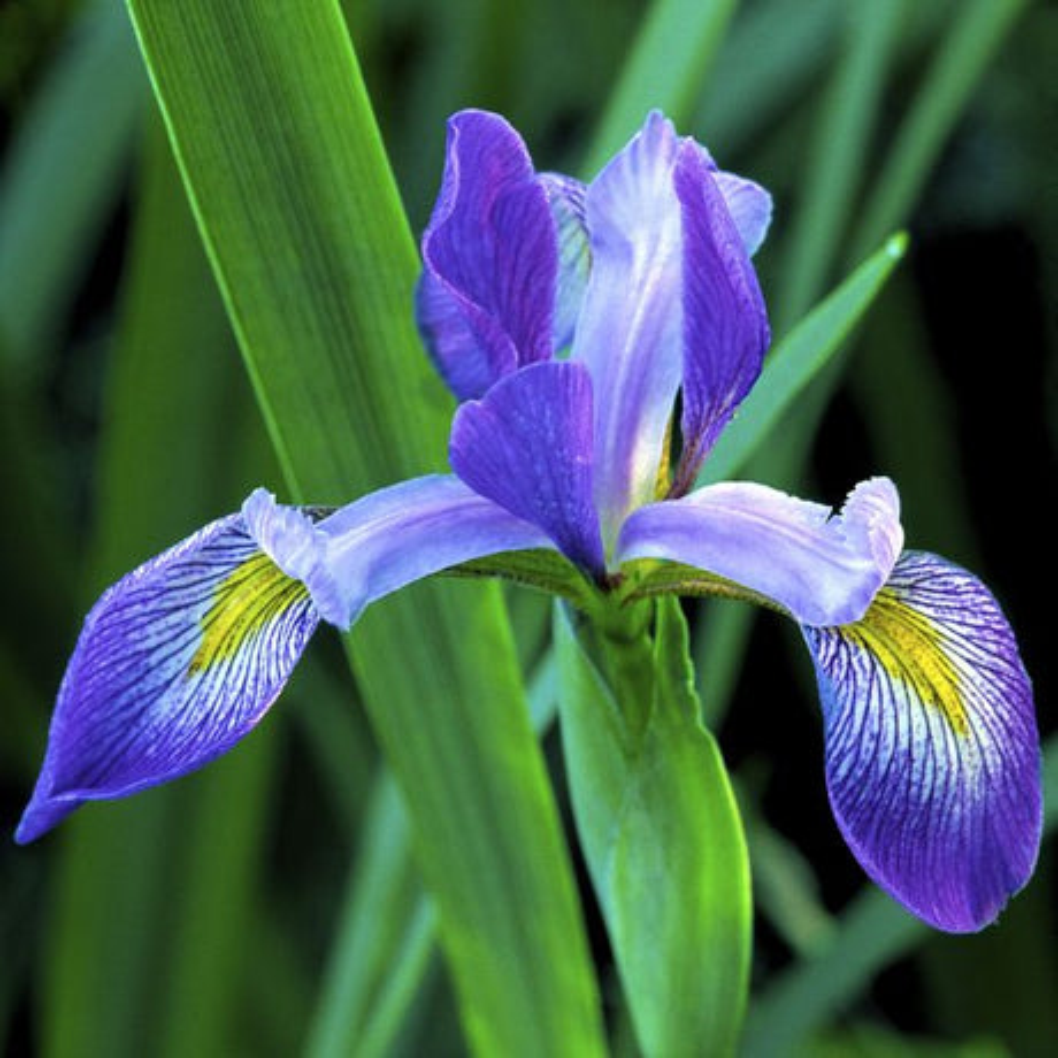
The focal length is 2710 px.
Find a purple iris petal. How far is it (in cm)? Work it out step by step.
Pixel: (633, 316)
Endpoints: (610, 541), (652, 113)
Size in pixels = √((652 − 610)² + (541 − 113)²) = 430 px
Real size ≈ 3.4 cm
Depth = focal length × real size ÷ size in pixels = 2710 × 3.4 ÷ 430 = 21.4 cm
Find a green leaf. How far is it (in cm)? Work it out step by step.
Pixel: (801, 362)
Endpoints: (702, 481), (902, 235)
Size in pixels = √((902 − 702)² + (481 − 235)²) = 317 px
Real size ≈ 2.7 cm
Depth = focal length × real size ÷ size in pixels = 2710 × 2.7 ÷ 317 = 23.1 cm
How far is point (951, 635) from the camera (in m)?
0.204
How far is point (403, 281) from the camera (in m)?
0.222
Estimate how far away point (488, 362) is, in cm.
21.4
